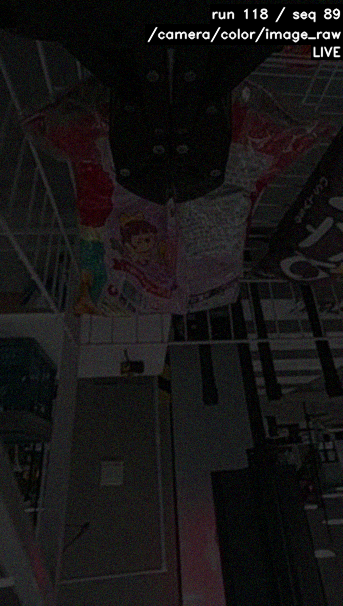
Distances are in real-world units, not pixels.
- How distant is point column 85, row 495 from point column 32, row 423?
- 1.09 m
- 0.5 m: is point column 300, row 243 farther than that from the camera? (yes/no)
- no
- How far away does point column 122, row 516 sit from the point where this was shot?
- 1.62 m
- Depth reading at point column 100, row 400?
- 1.88 m
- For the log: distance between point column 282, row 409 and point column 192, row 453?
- 6.48 m
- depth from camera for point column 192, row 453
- 1.60 m
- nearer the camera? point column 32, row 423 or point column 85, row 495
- point column 32, row 423
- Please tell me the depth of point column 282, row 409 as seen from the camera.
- 7.34 m
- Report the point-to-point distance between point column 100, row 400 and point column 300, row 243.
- 1.82 m
